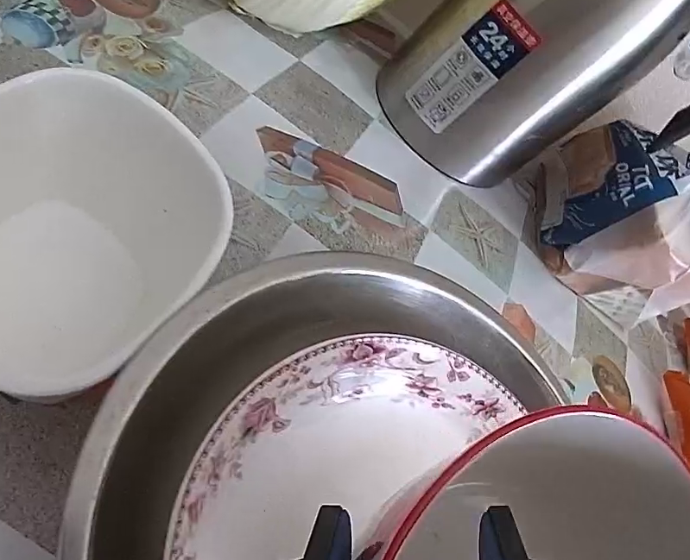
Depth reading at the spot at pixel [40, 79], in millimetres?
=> about 157 mm
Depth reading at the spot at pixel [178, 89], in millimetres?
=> about 269 mm
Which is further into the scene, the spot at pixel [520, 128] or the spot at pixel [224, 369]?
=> the spot at pixel [520, 128]
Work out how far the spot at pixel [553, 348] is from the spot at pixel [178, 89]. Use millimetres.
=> about 280 mm
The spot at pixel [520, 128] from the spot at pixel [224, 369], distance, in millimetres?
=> about 254 mm
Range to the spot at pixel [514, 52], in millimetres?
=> about 278 mm
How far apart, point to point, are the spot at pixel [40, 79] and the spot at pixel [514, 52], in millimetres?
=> about 242 mm
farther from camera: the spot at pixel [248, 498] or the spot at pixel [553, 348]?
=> the spot at pixel [553, 348]
